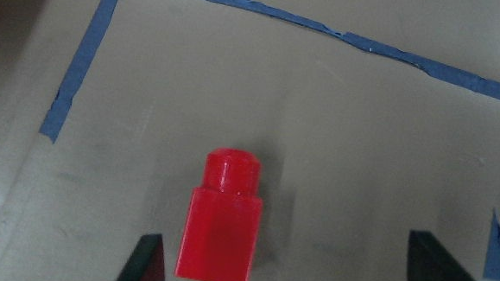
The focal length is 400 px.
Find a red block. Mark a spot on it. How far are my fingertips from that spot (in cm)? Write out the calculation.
Where the fingertips would meet: at (283, 241), depth ≈ 16.0 cm
Red block: at (218, 243), depth ≈ 16.8 cm
Ahead = object depth − fingertip depth = 16.8 − 16.0 = 0.8 cm
Right of the fingertips ≈ -2.6 cm
Down from the fingertips ≈ 0.4 cm
Distance = √(ahead² + right² + down²) = √(0.8² + (-2.6)² + 0.4²) = 2.7 cm
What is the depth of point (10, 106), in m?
0.21
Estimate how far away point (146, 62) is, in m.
0.22
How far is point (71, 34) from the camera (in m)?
0.22
